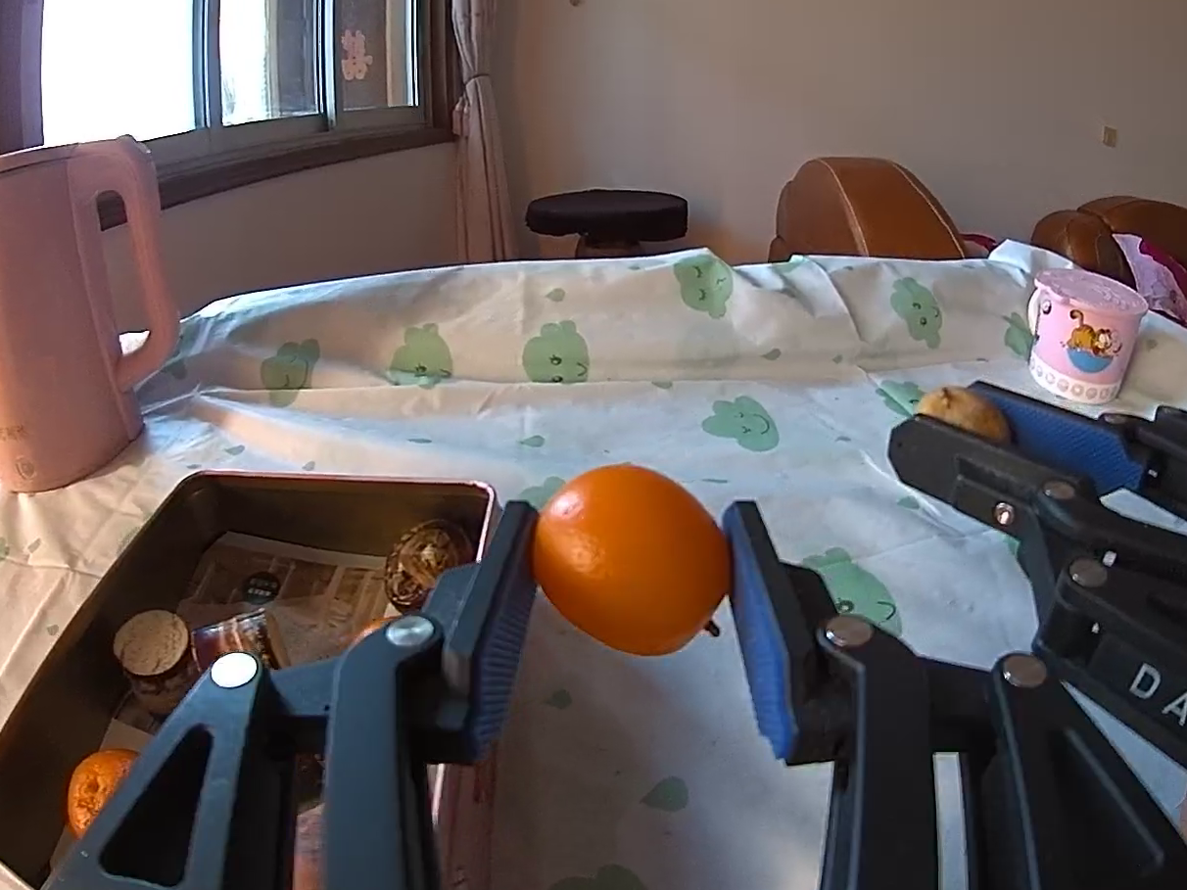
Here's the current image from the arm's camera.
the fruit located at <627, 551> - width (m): 0.036
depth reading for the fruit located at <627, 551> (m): 0.099
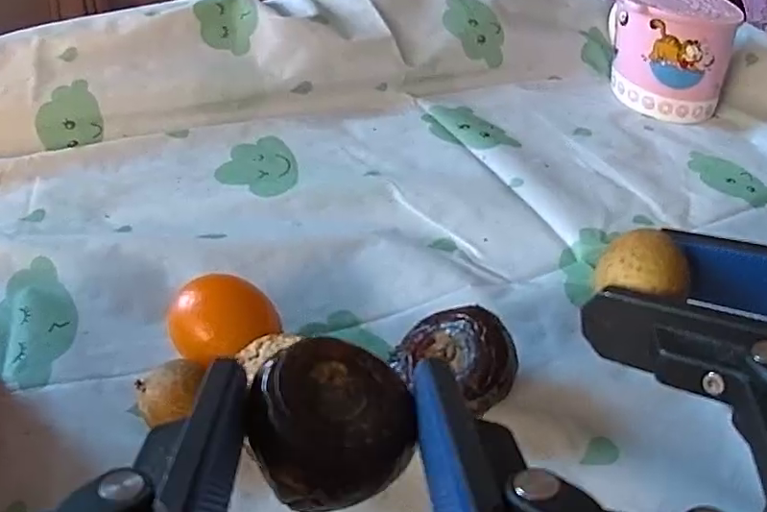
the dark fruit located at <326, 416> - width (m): 0.032
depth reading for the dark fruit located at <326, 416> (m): 0.108
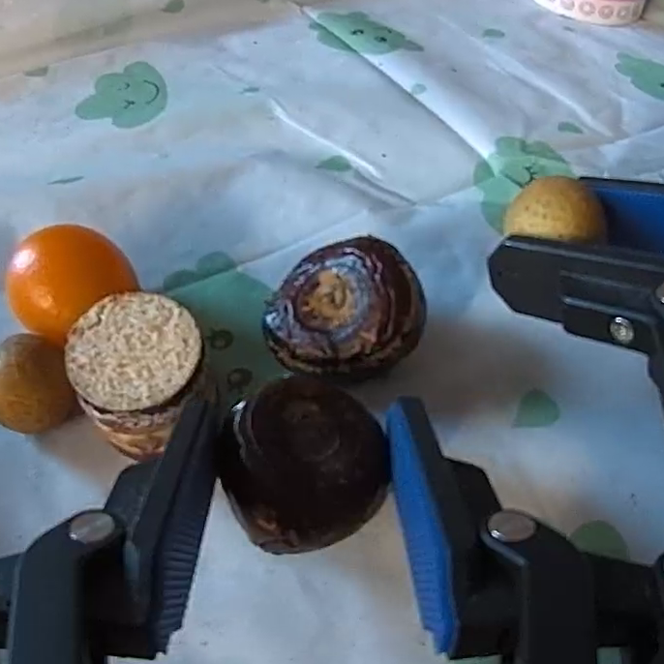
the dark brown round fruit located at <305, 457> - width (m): 0.033
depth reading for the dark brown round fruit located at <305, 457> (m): 0.107
